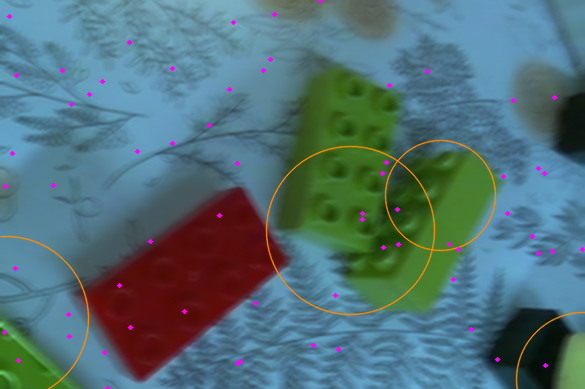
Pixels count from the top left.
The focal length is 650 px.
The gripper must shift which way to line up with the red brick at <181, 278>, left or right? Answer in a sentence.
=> Relative to the end effector, the red brick at <181, 278> falls on the left.
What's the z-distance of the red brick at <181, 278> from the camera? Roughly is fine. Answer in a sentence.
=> The depth at the red brick at <181, 278> is 20 cm.
